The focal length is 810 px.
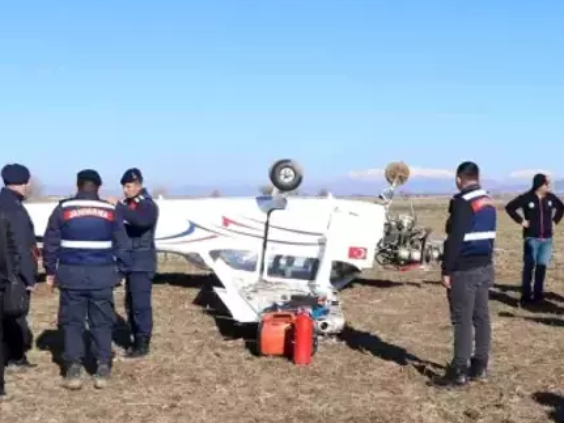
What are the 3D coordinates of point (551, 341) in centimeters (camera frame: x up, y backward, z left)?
(-173, -1083, -360)

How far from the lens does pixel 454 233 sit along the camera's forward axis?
824 cm

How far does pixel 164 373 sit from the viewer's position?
9.14 metres

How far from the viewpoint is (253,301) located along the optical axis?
10.8 meters

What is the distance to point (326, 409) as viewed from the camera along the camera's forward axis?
308 inches

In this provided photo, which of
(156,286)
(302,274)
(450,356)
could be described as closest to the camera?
(450,356)

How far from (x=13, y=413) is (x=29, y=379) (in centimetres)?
126

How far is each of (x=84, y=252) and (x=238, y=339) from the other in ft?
10.8

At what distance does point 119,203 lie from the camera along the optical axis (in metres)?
9.07

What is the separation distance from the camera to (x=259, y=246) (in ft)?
43.6

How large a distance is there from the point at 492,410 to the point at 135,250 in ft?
14.5

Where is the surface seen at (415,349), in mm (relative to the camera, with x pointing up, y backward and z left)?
(-1780, -10529, -1730)

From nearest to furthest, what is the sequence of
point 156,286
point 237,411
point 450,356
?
point 237,411
point 450,356
point 156,286

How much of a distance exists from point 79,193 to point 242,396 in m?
2.67

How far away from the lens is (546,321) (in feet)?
40.1

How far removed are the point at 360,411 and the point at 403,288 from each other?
8.51 meters

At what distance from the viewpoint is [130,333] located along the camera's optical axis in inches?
450

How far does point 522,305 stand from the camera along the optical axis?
13641 mm

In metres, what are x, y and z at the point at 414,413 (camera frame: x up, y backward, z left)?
(-1.89, -7.63, -1.24)

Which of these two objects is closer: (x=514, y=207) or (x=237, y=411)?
(x=237, y=411)

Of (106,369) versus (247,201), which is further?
(247,201)

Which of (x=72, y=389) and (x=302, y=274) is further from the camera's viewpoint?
(x=302, y=274)

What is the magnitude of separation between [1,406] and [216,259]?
564 centimetres
